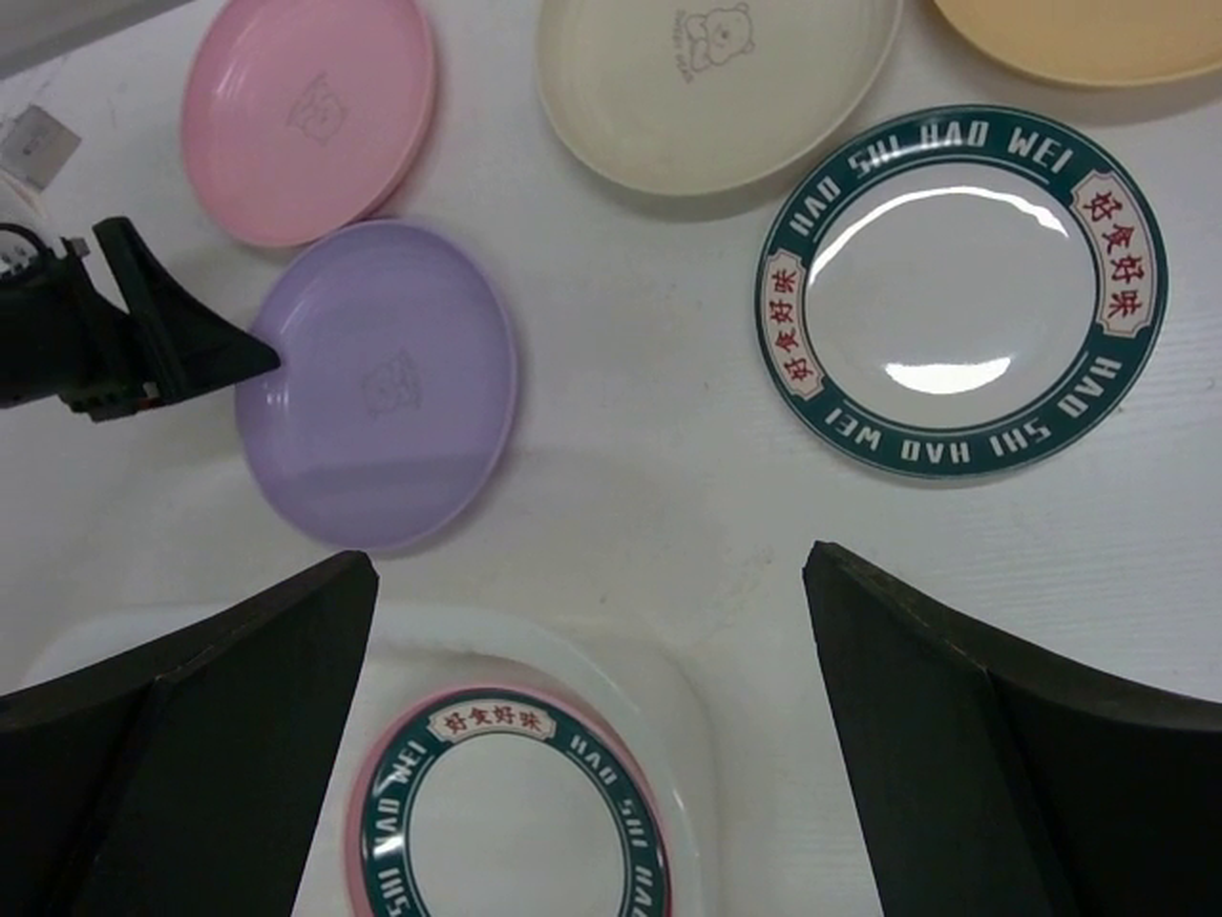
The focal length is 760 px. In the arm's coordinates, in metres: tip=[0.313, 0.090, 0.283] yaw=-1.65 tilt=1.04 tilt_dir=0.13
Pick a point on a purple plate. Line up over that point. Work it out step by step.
Purple plate: at (379, 379)
Where the gripper would land: (770, 560)
Error right in the image ≈ -0.237 m
Error up in the image ≈ 0.115 m
Image right, in the arm's axes = (cos(yaw), sin(yaw)) = (cos(-1.65), sin(-1.65)) = (-0.079, -0.997)
Image up, in the arm's axes = (-sin(yaw), cos(yaw)) = (0.997, -0.079)
Move = error right × image right + error up × image up = -0.237 × (-0.079, -0.997) + 0.115 × (0.997, -0.079) = (0.133, 0.227) m
New position = tip + move = (0.313, 0.090) + (0.133, 0.227) = (0.446, 0.317) m
Distance to move = √(0.133² + 0.227²) = 0.263 m
Lined up already (within 0.02 m)? 0.263 ≥ 0.02, so no
